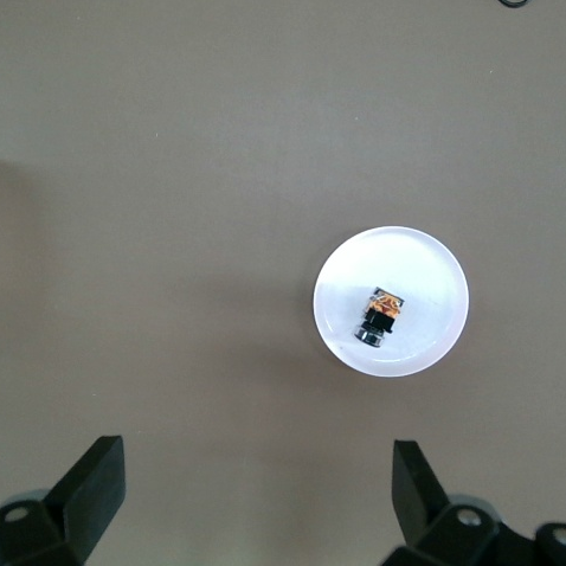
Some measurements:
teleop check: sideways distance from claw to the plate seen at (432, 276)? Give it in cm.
18.4 right
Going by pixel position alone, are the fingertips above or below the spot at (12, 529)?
above
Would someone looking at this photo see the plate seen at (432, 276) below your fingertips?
no
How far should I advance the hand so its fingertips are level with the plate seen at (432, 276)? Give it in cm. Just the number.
39.5
